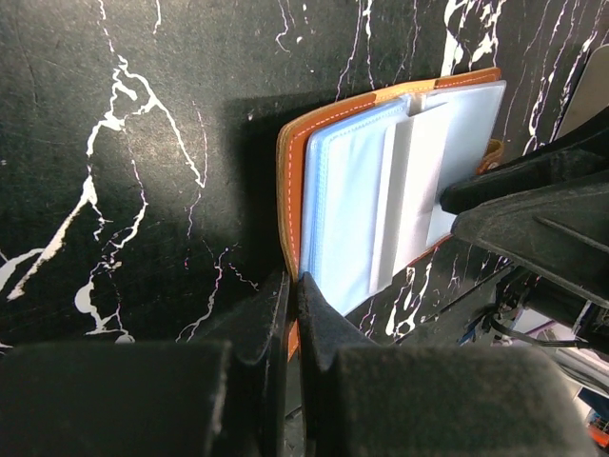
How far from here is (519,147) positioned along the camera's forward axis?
10.78 inches

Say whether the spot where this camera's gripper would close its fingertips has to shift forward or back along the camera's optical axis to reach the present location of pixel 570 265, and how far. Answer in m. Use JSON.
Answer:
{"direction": "forward", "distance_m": 0.022}

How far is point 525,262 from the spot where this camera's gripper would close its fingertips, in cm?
11.4

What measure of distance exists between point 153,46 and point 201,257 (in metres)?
0.065

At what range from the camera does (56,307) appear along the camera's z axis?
10.2 centimetres

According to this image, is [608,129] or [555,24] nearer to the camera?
[608,129]

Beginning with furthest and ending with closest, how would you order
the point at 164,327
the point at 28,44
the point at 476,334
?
the point at 476,334
the point at 164,327
the point at 28,44

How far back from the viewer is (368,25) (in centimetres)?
13.5

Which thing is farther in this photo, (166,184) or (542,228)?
(542,228)

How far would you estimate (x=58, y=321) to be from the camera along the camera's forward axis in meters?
0.104

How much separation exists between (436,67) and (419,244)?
0.091 metres

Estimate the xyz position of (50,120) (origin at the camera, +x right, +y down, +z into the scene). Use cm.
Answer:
(-5.7, -2.5, 8.5)

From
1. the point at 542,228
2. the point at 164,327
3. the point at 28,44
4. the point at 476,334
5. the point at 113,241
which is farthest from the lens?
the point at 476,334

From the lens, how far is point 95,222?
0.100 metres

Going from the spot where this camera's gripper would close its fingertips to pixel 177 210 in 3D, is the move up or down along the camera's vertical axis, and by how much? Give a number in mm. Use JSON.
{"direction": "up", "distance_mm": 25}

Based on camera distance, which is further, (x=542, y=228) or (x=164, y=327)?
(x=542, y=228)

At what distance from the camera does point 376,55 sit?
144 millimetres

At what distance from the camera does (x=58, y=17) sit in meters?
0.079

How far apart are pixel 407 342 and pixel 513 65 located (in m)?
0.199

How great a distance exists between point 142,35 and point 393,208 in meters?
0.117

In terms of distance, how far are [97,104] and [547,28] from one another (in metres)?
0.264

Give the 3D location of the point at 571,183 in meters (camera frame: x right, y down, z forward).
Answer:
(0.120, -0.021, 0.161)

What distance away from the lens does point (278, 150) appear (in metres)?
0.111

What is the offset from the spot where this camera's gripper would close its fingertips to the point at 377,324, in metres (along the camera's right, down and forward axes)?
(0.052, 0.040, 0.086)

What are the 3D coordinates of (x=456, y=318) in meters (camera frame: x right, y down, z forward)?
(0.146, 0.080, 0.342)

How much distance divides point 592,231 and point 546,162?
4.3 centimetres

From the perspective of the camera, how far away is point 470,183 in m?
0.201
